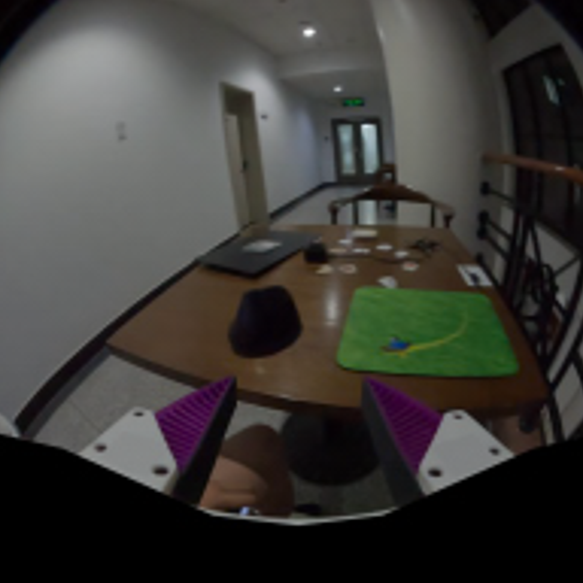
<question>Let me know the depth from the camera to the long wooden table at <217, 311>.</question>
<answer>47.0 cm</answer>
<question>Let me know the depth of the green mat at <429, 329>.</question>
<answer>35.2 cm</answer>
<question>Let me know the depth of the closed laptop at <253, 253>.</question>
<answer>67.9 cm</answer>
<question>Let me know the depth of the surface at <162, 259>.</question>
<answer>212.3 cm</answer>
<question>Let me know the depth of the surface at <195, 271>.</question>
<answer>65.0 cm</answer>
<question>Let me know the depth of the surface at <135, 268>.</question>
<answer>184.8 cm</answer>
